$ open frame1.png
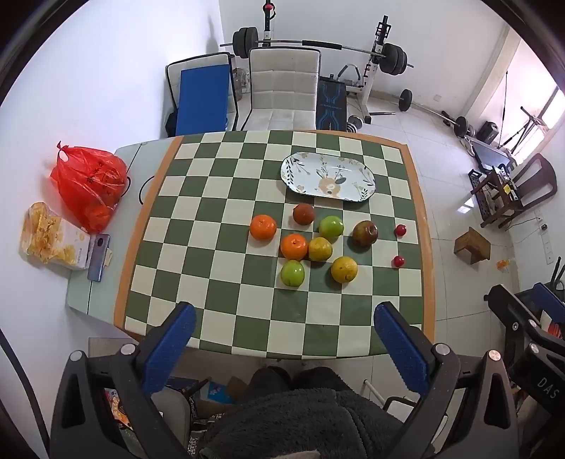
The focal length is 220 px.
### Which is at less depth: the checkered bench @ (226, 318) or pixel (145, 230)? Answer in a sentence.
Comparing how far the checkered bench @ (226, 318) and pixel (145, 230) are from the camera, the nearer is the checkered bench @ (226, 318).

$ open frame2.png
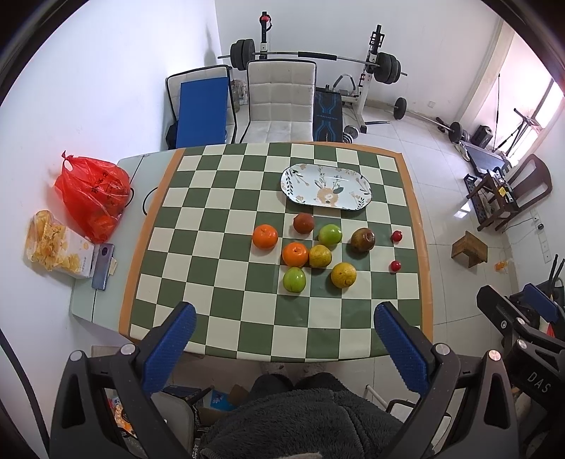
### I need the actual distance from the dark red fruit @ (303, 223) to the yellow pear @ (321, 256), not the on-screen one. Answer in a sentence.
Taking depth into account, the dark red fruit @ (303, 223) and the yellow pear @ (321, 256) are 3.8 inches apart.

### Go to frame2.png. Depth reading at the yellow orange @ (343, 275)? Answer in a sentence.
The distance from the camera to the yellow orange @ (343, 275) is 19.1 inches.

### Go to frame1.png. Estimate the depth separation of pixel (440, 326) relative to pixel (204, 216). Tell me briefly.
Depth-wise, pixel (440, 326) exceeds pixel (204, 216) by 21.5 inches.

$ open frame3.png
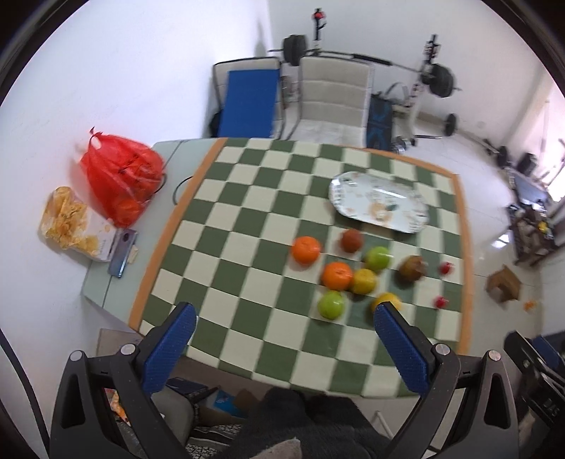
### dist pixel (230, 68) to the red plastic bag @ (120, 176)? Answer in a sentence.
Between pixel (230, 68) and the red plastic bag @ (120, 176), the distance is 37.3 inches.

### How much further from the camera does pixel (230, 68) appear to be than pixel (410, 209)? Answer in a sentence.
The difference in camera distance, pixel (230, 68) minus pixel (410, 209), is 16.3 inches.

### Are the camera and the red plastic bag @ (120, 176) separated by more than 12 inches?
yes

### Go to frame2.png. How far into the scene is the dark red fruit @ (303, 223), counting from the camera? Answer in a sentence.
Measured from the camera, the dark red fruit @ (303, 223) is 21.6 inches away.

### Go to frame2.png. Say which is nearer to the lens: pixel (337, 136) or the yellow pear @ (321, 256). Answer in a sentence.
Weighing pixel (337, 136) against the yellow pear @ (321, 256) for camera distance, the nearer is the yellow pear @ (321, 256).

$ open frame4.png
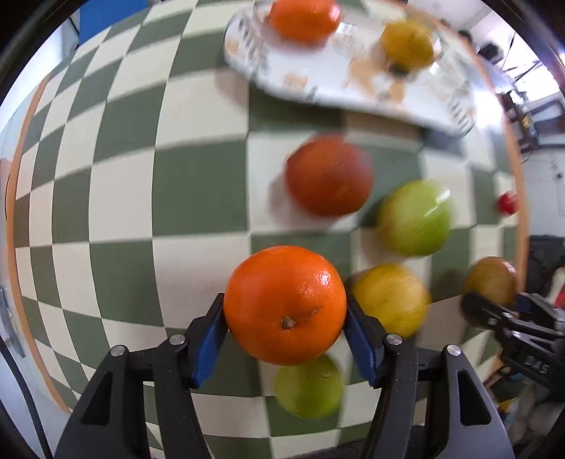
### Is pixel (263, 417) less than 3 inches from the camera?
no

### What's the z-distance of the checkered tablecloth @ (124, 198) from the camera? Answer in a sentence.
Looking through the camera, the checkered tablecloth @ (124, 198) is about 6.1 inches away.

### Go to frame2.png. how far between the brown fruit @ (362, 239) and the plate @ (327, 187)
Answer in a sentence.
The distance separating the brown fruit @ (362, 239) and the plate @ (327, 187) is roughly 8.4 inches.

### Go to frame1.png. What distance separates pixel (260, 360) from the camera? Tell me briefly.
Pixel (260, 360) lies at roughly 40.9 inches from the camera.

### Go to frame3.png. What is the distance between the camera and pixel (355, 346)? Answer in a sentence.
The estimated depth of pixel (355, 346) from the camera is 16.2 inches.

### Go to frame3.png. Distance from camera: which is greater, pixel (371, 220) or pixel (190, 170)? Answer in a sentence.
Measured from the camera, the farther of pixel (371, 220) and pixel (190, 170) is pixel (190, 170).

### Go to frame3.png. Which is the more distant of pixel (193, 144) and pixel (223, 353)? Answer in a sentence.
Comparing pixel (193, 144) with pixel (223, 353), the object at greater depth is pixel (193, 144).

